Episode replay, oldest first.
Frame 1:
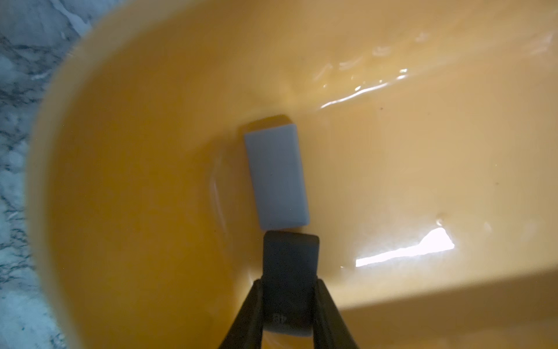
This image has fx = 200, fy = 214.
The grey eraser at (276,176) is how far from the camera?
8.9 cm.
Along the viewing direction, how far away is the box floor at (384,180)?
9.2 cm.
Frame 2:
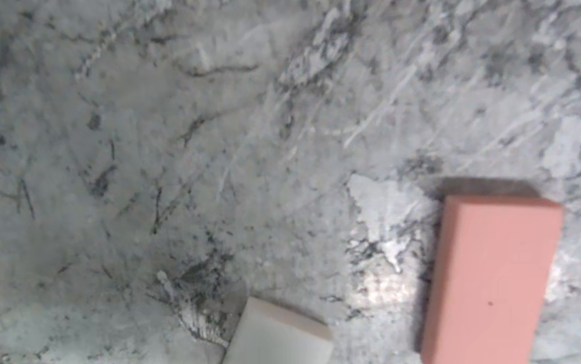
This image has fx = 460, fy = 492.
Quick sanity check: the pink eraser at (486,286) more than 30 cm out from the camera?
Nope.
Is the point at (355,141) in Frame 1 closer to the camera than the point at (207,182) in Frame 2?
Yep.
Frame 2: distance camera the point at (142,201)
11.5 cm.
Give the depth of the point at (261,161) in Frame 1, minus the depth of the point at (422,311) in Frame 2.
-4.0 cm.
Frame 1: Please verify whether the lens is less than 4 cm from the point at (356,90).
Nope.
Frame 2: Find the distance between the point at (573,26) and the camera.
11.8 cm.
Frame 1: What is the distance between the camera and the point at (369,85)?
8.5 cm.
